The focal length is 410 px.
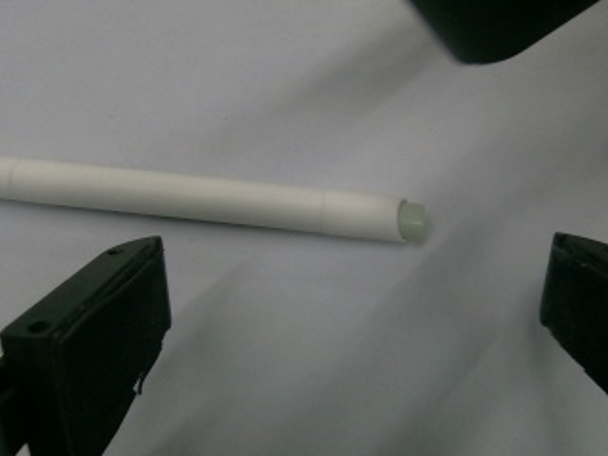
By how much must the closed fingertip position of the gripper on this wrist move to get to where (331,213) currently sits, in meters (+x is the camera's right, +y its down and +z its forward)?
(-0.004, -0.012, 0.002)

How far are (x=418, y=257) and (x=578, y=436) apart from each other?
5.8 centimetres

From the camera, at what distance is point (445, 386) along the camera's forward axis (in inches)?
4.14

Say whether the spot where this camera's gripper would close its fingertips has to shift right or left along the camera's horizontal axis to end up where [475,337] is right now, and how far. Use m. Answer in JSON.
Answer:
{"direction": "right", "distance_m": 0.035}

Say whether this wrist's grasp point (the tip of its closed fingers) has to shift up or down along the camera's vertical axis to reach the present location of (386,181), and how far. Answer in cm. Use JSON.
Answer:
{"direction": "up", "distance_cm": 2.2}

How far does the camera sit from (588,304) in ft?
0.250

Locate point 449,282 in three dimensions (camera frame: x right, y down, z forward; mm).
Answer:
(41, 15, 116)

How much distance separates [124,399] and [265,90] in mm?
111

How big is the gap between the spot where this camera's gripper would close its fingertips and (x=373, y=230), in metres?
0.010

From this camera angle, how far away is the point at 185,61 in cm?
15.3

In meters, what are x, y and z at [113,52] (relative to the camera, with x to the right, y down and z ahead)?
(-0.072, -0.066, 0.156)

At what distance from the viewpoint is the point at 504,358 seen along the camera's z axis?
107 millimetres

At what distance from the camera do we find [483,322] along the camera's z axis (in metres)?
0.111

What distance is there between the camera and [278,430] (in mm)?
102

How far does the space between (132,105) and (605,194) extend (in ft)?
0.522

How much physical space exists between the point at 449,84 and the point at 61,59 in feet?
0.470

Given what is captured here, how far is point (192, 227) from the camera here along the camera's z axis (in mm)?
126

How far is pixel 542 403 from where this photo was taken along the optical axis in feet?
0.336

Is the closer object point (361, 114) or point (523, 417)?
point (523, 417)

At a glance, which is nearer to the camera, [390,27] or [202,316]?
[202,316]

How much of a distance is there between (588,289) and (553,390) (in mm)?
42

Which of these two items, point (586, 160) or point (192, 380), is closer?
point (192, 380)

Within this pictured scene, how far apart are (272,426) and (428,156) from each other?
9.3 cm

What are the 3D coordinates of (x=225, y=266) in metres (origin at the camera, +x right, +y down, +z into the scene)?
(-0.023, 0.011, 0.120)

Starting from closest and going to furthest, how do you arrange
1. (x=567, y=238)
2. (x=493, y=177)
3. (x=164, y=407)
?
1. (x=567, y=238)
2. (x=164, y=407)
3. (x=493, y=177)

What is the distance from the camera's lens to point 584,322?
78 mm

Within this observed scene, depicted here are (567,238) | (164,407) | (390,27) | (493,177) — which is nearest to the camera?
(567,238)
